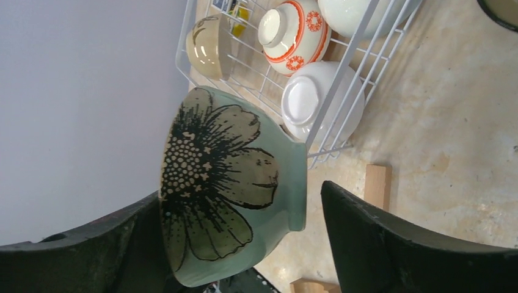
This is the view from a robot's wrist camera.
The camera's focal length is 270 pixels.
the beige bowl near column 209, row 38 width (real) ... 7.8 cm
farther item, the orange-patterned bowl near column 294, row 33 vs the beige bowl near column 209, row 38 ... the beige bowl
